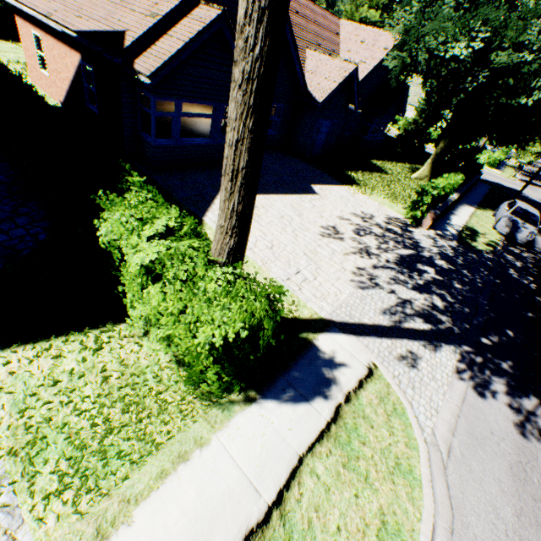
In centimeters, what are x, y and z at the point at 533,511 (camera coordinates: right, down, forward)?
(466, 427, 479)

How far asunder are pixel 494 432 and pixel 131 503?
7019 mm

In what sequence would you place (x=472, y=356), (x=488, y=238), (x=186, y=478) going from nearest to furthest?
1. (x=186, y=478)
2. (x=472, y=356)
3. (x=488, y=238)

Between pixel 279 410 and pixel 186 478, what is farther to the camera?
pixel 279 410

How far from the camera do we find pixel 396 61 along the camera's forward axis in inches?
674

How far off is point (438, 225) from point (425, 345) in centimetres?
977

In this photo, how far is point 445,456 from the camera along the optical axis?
5.12 meters

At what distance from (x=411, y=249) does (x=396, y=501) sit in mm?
9438

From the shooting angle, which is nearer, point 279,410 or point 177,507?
point 177,507

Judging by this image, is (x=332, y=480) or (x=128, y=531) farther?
(x=332, y=480)

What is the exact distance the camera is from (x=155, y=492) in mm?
3619

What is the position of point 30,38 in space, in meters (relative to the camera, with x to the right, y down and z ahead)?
(-11.52, -11.12, 12.96)

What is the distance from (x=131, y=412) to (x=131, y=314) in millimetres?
1717

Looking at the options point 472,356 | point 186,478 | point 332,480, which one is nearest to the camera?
point 186,478

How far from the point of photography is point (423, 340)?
7.37m

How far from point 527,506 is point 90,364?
8124mm

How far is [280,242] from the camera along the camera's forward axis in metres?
9.27

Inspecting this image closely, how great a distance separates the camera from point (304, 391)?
5262 mm

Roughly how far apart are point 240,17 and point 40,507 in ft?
19.8

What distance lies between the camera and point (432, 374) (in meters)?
6.54

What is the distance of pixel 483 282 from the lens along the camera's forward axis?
1095 centimetres

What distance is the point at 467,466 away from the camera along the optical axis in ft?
16.7

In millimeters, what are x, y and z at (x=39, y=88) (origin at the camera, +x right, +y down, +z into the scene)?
(-12279, -9675, 14367)
